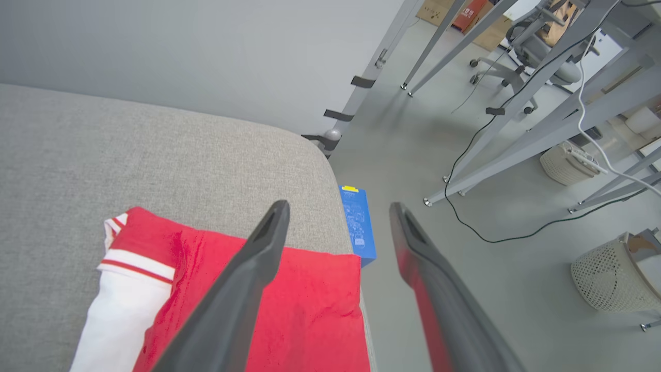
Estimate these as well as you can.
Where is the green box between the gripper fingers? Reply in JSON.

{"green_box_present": false, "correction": "The box seen between the gripper fingers is blue, beside the edge of the grey surface."}

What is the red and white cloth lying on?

The red and white cloth is lying on a grey, fabric-like surface.

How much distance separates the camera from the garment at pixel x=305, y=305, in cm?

~23.6 centimetres

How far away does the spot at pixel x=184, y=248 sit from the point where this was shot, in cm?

~20.8 centimetres

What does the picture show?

A gripper's two dark fingers reach over a grey surface with a red and white garment on it, with a cluttered room floor beyond.

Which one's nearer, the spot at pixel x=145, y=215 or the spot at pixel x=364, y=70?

The spot at pixel x=145, y=215

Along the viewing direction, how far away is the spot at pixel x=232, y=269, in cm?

~7.4 centimetres

